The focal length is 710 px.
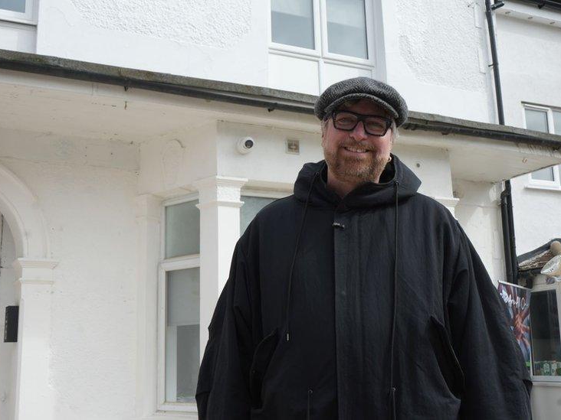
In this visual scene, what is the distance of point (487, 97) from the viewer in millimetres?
8197

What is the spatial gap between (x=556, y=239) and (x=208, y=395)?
7.79 metres

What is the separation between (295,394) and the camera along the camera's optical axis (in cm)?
209

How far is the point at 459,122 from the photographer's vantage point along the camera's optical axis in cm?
685

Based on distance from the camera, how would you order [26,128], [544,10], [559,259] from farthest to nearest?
[544,10], [559,259], [26,128]

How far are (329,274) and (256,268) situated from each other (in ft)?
0.92

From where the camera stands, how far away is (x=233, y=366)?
223 cm

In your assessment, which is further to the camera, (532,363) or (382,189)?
(532,363)

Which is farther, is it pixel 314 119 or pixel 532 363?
pixel 532 363

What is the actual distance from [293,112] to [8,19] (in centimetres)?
253

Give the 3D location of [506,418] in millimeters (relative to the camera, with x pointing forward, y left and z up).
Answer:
(2019, -636, -588)

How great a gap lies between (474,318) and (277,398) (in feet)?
2.08

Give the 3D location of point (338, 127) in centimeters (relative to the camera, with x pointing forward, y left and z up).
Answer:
(230, -19, 27)

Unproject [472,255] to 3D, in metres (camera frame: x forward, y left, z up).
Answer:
(2.27, -0.61, -0.15)

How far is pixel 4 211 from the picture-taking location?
20.1 ft

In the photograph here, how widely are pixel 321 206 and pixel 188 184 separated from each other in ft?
12.9

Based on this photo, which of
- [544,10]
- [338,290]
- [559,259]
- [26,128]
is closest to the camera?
[338,290]

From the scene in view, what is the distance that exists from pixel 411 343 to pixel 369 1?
6386mm

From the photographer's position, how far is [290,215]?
2.38 m

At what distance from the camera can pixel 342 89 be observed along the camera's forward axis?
228 cm

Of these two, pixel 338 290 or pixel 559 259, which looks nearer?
pixel 338 290

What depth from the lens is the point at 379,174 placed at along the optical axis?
2322mm

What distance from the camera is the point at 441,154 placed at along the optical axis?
7.21 m
